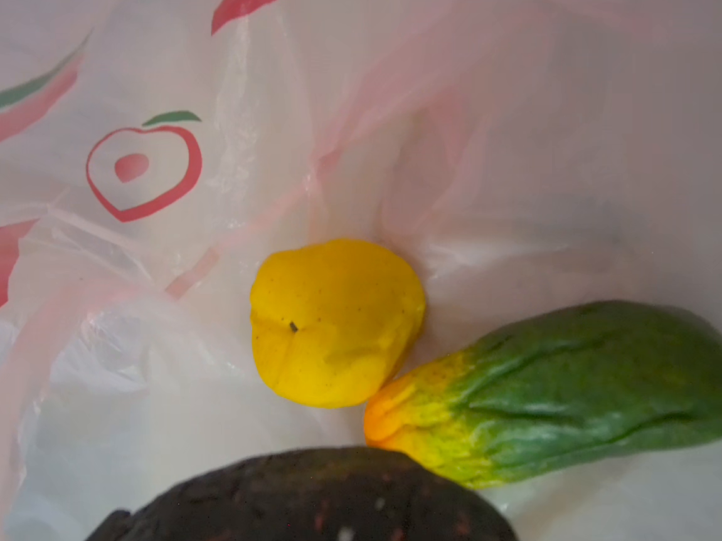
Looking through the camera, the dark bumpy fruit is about 0.07 meters away.
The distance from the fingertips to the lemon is 0.09 meters.
